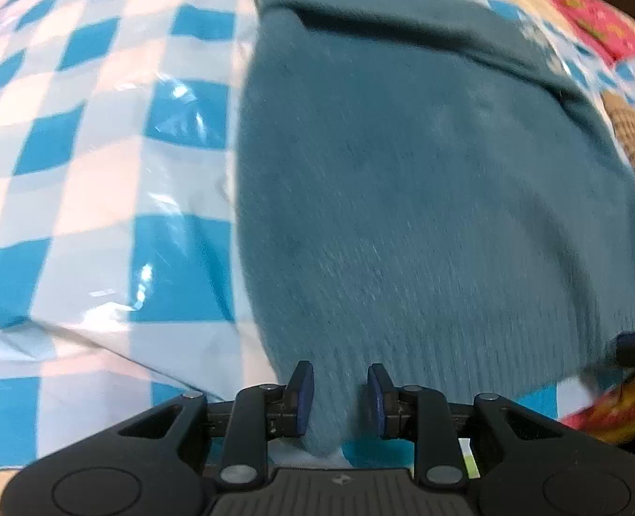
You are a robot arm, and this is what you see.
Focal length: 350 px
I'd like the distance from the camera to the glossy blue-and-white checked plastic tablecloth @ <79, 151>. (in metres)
0.186

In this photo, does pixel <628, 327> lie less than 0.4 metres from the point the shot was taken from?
Yes.

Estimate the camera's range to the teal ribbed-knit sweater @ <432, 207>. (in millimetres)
212

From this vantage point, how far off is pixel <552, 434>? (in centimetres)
6.3

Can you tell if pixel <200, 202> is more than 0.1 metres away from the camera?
Yes.

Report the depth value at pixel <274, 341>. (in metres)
0.163

